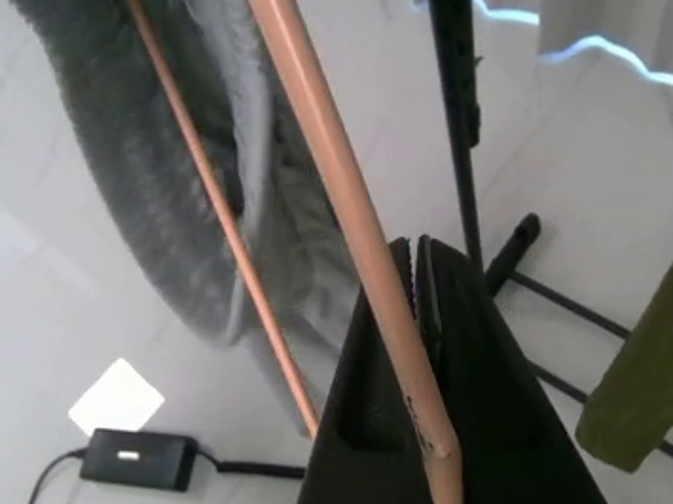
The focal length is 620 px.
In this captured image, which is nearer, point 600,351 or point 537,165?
point 600,351

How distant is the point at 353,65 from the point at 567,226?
0.688 meters

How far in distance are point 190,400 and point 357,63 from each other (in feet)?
2.974

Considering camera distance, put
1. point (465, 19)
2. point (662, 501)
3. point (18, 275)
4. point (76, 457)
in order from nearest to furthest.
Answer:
point (465, 19), point (662, 501), point (76, 457), point (18, 275)

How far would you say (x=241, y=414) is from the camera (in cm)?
117.7

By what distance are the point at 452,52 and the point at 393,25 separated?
40.00 inches

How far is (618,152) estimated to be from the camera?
1.254m

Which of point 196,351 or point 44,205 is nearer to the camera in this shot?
point 196,351

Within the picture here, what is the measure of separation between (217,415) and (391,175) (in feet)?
2.057

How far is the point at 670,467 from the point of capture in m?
0.950

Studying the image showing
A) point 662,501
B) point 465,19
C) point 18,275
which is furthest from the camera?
point 18,275

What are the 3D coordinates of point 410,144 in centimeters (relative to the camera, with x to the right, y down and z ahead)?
(16.9, -24.1, 138.9)

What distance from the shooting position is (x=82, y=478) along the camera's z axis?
3.867 ft

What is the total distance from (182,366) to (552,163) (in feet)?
2.874

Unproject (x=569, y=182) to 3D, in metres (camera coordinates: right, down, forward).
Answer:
(0.483, -0.143, 1.247)

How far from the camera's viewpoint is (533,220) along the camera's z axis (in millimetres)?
1186

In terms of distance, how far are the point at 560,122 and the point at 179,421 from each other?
1.015m

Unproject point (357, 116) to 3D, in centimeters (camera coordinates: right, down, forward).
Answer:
(5.2, -32.2, 147.0)

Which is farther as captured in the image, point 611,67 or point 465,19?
point 611,67

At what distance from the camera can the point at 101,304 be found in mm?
1376

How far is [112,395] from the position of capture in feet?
4.131

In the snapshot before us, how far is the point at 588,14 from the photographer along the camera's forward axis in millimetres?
1334

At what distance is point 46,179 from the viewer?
1.605 meters
